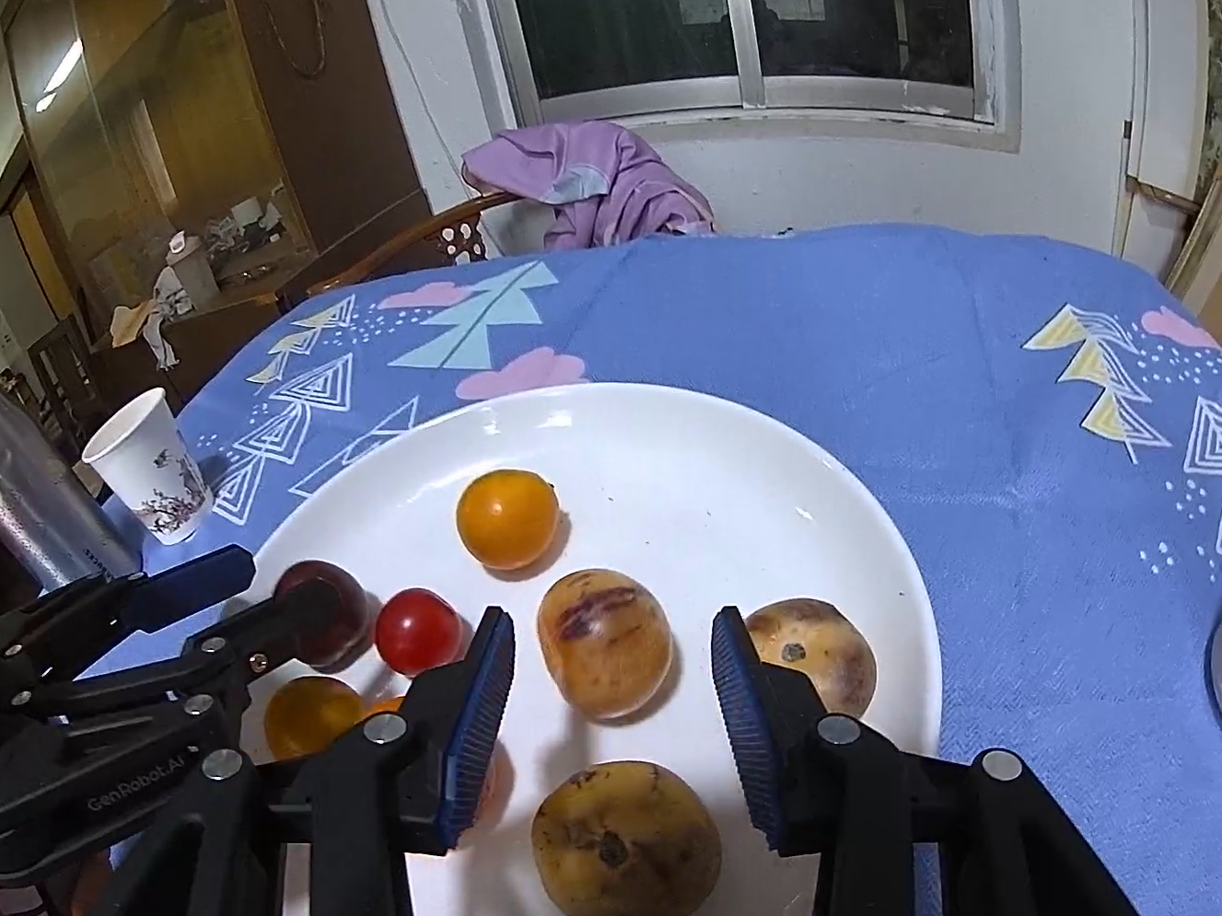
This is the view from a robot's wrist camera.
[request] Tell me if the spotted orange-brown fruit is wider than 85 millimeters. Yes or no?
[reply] No
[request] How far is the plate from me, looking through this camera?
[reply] Approx. 223 millimeters
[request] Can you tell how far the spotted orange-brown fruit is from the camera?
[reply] Approx. 146 millimeters
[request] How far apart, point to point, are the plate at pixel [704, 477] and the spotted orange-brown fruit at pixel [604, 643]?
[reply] Approx. 96 millimeters
